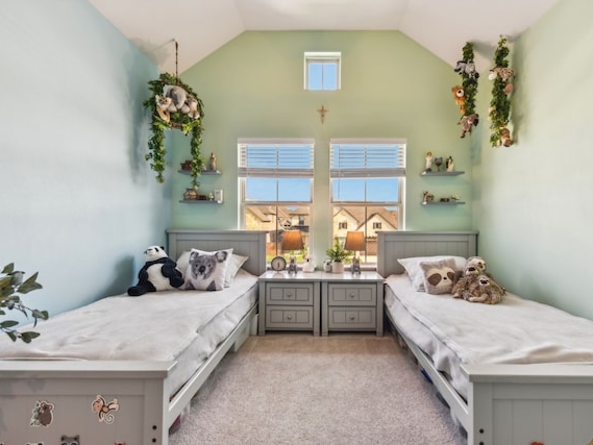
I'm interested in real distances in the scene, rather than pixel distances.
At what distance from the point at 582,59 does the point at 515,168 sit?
3.08ft

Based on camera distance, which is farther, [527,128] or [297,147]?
[297,147]

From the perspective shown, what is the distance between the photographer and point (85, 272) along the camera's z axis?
94.4 inches

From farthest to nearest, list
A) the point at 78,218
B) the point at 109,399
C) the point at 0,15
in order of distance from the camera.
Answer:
the point at 78,218
the point at 0,15
the point at 109,399

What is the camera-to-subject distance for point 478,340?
159 centimetres

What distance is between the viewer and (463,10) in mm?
2738

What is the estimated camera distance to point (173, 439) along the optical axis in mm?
1678

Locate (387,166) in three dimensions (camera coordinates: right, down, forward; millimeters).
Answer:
(1066, -661, 3583)

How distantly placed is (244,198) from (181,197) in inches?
28.9

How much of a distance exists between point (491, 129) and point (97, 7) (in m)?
3.56

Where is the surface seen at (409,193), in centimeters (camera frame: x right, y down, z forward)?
(132, -34, 356)

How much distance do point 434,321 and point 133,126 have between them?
3.04m

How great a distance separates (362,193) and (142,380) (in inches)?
117

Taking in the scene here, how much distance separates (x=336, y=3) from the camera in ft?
10.3

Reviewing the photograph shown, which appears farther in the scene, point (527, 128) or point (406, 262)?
point (406, 262)

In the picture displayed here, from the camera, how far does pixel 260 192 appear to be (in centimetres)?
375

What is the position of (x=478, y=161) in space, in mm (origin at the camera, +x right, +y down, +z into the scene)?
(2027, -684, 3364)

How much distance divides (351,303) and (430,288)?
2.57ft

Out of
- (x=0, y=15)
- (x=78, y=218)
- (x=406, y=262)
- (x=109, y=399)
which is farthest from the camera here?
(x=406, y=262)

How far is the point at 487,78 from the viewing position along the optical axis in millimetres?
3213

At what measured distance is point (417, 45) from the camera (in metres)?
3.51

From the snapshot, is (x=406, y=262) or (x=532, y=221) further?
(x=406, y=262)

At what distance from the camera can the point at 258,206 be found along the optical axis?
375 cm
